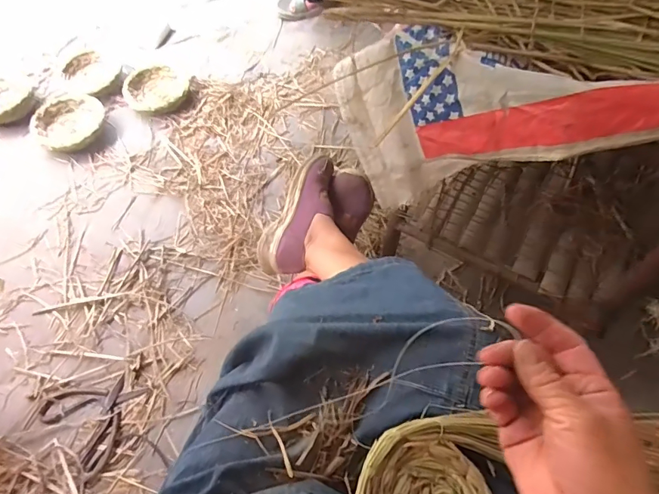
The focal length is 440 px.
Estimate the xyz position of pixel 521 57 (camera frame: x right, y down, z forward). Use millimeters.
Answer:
(218, -217, 529)

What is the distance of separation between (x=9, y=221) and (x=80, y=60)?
0.504m

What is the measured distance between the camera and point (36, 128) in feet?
3.533

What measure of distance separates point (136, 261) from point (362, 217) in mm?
493

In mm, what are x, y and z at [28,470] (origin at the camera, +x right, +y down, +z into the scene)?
(-514, 383, 707)

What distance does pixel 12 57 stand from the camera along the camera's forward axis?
3.948 ft

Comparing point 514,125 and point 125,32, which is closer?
point 514,125

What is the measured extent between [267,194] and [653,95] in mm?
762

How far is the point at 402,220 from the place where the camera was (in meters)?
0.792

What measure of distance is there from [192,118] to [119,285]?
1.664 ft

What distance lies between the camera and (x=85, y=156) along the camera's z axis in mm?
1084

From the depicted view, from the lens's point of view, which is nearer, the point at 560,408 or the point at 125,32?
the point at 560,408

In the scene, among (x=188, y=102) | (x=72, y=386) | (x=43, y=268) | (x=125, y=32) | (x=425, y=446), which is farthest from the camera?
(x=125, y=32)

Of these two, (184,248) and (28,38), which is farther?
(28,38)

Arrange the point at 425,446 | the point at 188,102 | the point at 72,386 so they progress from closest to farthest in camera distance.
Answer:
the point at 425,446 → the point at 72,386 → the point at 188,102

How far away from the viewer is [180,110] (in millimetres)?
1173

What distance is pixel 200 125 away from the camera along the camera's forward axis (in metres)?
1.152

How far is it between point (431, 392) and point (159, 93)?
1131 millimetres

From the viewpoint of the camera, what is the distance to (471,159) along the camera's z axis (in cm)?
57.8

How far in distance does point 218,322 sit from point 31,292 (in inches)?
16.54

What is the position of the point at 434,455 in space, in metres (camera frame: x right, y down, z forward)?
(0.082, 0.164, 0.357)

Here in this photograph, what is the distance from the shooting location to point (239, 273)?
93.8 centimetres

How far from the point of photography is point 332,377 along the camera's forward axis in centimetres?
44.3
